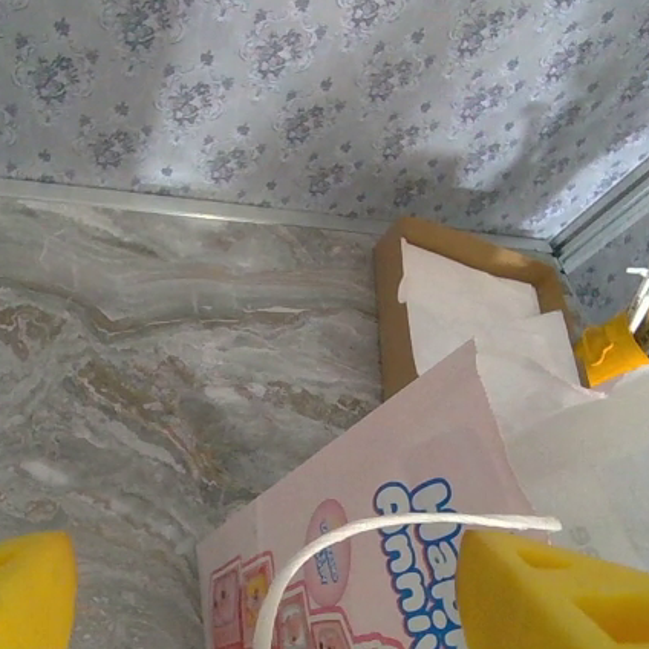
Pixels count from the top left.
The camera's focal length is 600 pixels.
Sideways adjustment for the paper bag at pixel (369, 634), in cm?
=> I'd say 4.1cm to the right.
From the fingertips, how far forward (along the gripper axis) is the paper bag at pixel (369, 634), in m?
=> 0.090m along the approach axis.
